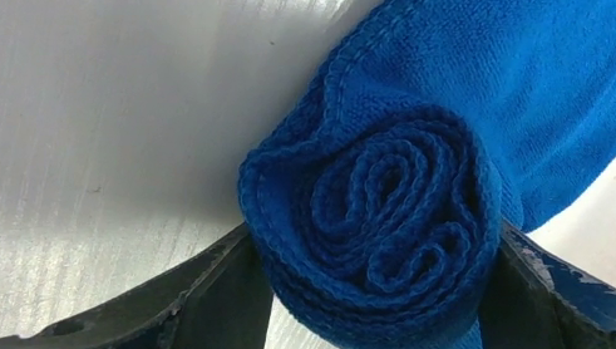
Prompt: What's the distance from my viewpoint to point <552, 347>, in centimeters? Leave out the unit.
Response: 7.4

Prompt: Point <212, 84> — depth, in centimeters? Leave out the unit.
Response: 11.4

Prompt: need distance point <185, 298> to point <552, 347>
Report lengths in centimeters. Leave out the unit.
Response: 5.5

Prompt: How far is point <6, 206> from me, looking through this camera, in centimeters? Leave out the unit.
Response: 10.8

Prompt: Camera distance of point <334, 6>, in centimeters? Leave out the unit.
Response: 11.7

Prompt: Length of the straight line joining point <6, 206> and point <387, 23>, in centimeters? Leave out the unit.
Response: 8.5

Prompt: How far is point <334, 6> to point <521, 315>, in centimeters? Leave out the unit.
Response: 7.3

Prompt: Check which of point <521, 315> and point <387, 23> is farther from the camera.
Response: point <387, 23>

